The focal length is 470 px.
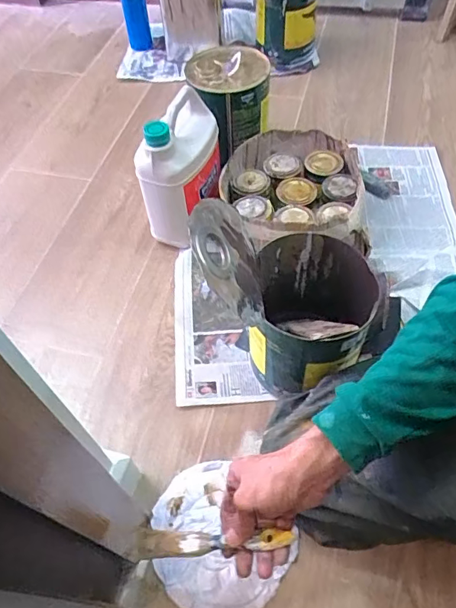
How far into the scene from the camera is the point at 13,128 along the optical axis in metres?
1.15

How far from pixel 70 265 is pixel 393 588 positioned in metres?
0.71

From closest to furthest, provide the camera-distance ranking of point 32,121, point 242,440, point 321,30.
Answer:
point 242,440 < point 32,121 < point 321,30

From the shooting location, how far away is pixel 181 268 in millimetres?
854

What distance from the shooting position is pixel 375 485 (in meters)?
0.49

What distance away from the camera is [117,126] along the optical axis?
122.2 cm

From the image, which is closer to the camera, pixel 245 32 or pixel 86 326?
pixel 86 326

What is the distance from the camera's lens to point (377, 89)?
4.086ft

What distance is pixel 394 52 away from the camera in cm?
132.5

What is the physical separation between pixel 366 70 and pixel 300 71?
180 mm

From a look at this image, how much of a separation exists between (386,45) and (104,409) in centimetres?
128.9

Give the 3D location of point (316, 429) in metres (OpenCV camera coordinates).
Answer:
(0.081, 0.114, 0.428)

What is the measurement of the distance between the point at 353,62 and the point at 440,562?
1.24 metres

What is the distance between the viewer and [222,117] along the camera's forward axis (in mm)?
867

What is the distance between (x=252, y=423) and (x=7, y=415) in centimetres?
48.4

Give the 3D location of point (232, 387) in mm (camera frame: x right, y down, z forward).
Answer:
(7, 132, 737)

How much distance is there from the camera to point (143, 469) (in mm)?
671

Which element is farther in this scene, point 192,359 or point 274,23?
point 274,23

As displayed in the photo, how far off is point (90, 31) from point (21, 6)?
0.35 meters

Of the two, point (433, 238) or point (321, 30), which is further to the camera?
point (321, 30)

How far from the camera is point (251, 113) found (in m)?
0.92

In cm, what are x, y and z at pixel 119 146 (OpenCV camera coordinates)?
(-27.4, -39.9, 116.6)

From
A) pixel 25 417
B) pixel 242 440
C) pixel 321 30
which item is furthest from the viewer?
pixel 321 30
